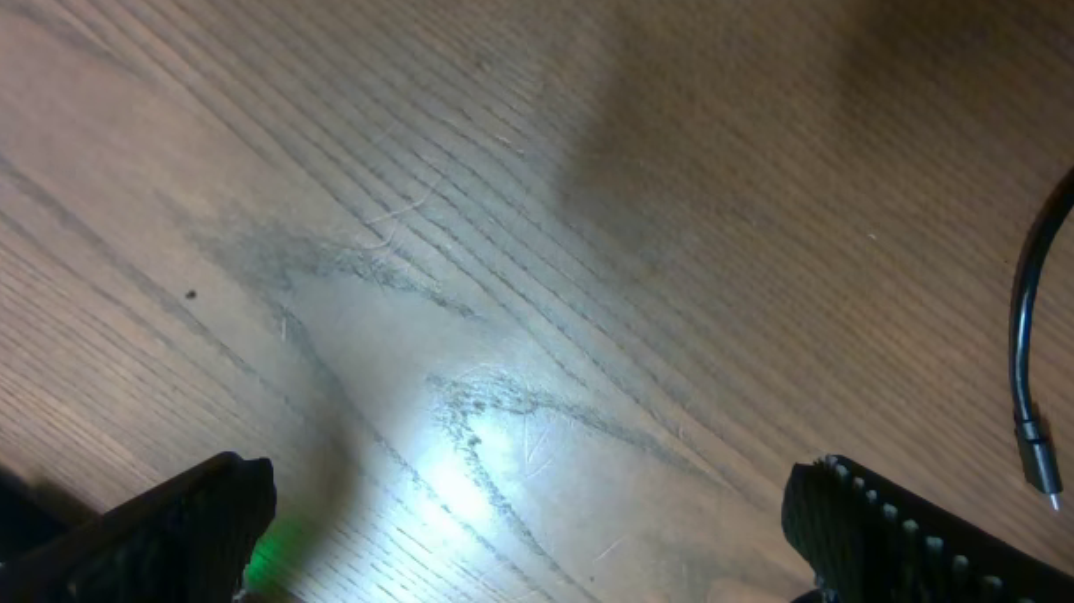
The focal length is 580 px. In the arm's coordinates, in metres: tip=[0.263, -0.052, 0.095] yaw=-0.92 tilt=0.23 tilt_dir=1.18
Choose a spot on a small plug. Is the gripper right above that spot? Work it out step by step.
Small plug: at (1034, 445)
Going straight down, the gripper lands at: (564, 304)
Gap right in the image ~ 0.156 m
Gap up in the image ~ -0.041 m
Image right, in the arm's axes = (cos(yaw), sin(yaw)) = (cos(-0.92), sin(-0.92)) = (0.606, -0.796)
Image up, in the arm's axes = (-sin(yaw), cos(yaw)) = (0.796, 0.606)
Move = gap right * image right + gap up * image up = 0.156 * (0.606, -0.796) + (-0.041) * (0.796, 0.606) = (0.062, -0.149) m
New position = tip + move = (0.263, -0.052) + (0.062, -0.149) = (0.325, -0.201) m
Length of the move = sqrt(0.062**2 + (-0.149)**2) = 0.161 m
Lined up (within 0.02 m)? 0.161 >= 0.02, so no
